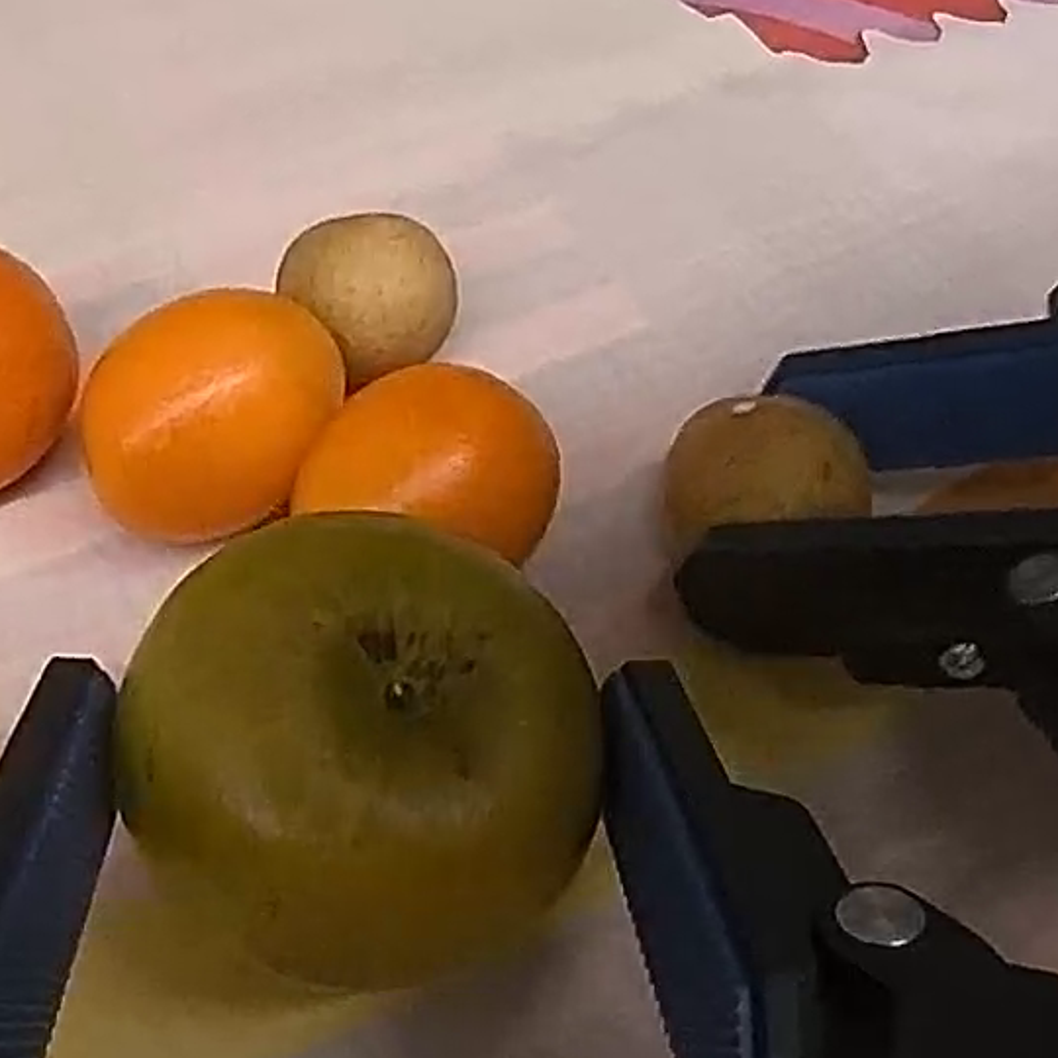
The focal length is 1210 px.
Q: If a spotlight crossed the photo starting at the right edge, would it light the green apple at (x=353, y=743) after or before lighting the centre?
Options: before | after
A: after
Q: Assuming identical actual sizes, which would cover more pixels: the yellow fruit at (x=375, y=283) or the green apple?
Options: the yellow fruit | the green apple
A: the green apple
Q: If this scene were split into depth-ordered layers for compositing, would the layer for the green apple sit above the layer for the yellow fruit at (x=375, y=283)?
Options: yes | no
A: yes
